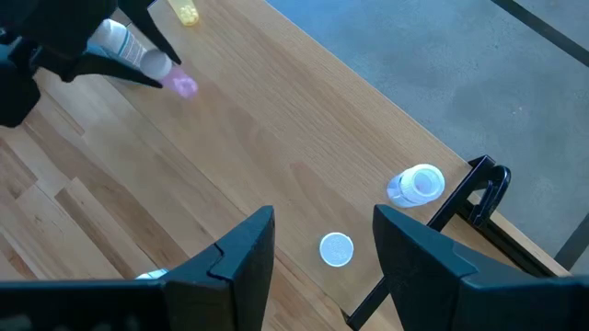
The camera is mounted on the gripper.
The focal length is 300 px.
**If a marble started at the pale yellow bottle at (189, 18) and rolled straight toward the left edge of the photo, would it cross the photo's centre line?
a. no
b. yes**
a. no

**If this photo were mirrored horizontally, which would appear on the right, the pale yellow bottle at (189, 18) or the white bottle at (416, 187)?
a. the pale yellow bottle
b. the white bottle**
a. the pale yellow bottle

**In a left-to-right scan of the image, is the white bottle at (416, 187) met after or before the midpoint?
a. after
b. before**
a. after

